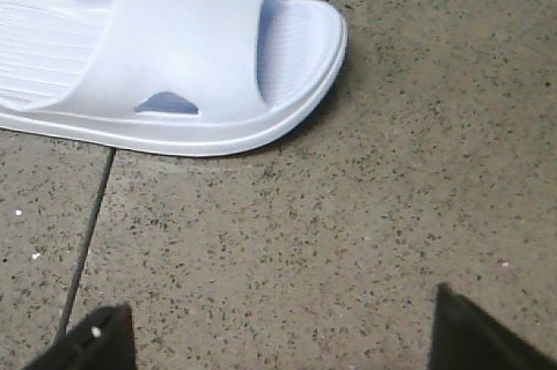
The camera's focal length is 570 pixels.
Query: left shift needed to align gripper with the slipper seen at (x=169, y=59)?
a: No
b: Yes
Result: b
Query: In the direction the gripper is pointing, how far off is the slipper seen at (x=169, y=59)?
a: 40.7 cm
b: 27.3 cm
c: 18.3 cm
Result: c
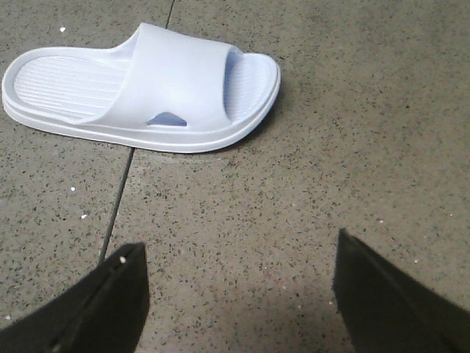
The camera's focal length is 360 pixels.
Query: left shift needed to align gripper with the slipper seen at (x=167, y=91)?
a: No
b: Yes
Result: b
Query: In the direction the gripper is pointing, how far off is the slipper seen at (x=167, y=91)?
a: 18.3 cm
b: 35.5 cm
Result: a
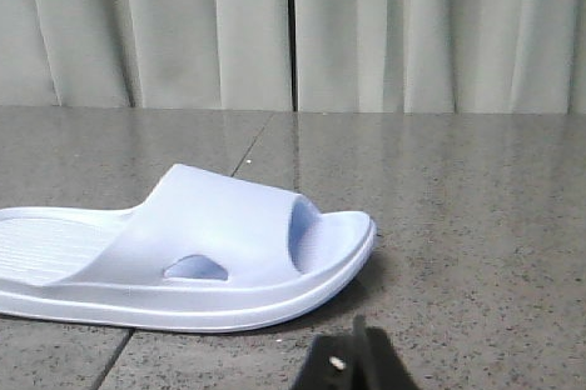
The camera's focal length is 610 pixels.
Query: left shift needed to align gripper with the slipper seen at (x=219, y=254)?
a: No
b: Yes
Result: b
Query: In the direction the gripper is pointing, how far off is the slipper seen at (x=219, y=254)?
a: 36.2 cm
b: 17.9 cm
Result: b
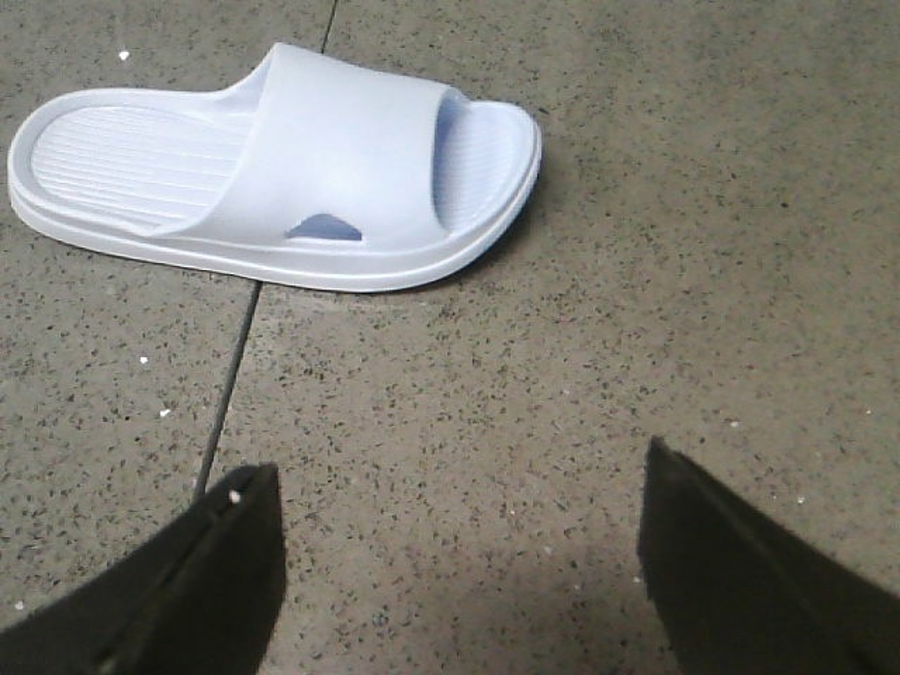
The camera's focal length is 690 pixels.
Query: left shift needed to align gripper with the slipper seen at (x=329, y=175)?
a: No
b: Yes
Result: b
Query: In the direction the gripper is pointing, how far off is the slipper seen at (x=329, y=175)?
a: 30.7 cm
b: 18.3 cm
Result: b
